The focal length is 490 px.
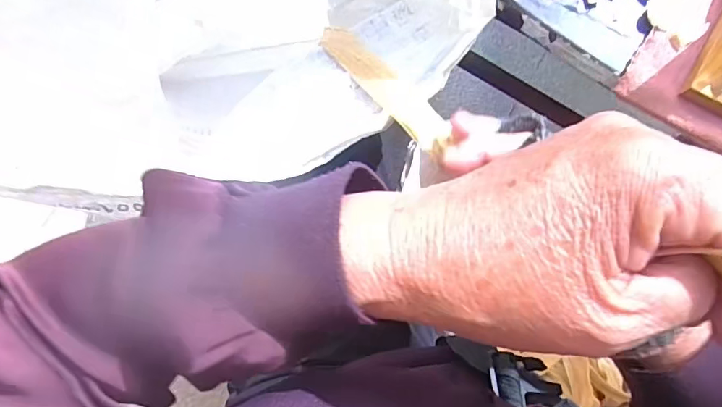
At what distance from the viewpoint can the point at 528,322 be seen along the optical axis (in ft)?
0.458

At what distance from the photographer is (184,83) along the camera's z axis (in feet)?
2.903

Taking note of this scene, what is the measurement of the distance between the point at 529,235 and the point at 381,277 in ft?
0.154

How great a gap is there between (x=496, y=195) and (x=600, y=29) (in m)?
0.384

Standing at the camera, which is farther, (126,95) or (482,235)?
(126,95)

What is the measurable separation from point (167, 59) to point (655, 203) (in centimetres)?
87.1

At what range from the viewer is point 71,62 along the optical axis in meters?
0.437

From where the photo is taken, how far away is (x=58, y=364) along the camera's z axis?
7.49 inches

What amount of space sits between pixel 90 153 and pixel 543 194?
47.5 centimetres

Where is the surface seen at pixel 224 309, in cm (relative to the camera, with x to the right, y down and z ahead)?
(-4.7, 3.7, 17.0)

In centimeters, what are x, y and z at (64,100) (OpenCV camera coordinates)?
(-26.6, -9.2, 44.2)

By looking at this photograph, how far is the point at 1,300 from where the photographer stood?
193 millimetres

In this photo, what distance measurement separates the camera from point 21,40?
0.385 m

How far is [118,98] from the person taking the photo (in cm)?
50.0

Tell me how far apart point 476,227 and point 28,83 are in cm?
41.6

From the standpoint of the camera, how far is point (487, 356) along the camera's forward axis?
28.3cm

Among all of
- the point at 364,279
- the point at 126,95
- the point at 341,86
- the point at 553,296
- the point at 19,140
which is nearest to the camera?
the point at 553,296

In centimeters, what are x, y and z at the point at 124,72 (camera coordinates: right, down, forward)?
(-23.9, -13.2, 49.8)

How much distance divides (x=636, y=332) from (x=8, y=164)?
466 mm

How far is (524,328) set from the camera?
0.141 meters

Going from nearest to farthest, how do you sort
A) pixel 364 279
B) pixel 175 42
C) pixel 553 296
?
pixel 553 296 → pixel 364 279 → pixel 175 42

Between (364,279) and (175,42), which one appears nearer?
(364,279)

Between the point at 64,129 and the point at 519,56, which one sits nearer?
the point at 64,129
